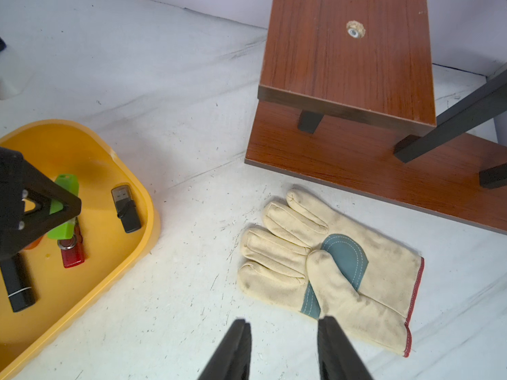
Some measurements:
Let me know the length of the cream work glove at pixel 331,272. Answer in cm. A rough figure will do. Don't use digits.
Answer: twenty-five centimetres
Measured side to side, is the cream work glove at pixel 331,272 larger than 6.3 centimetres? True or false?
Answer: true
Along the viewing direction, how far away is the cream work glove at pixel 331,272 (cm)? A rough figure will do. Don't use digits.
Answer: twenty-nine centimetres
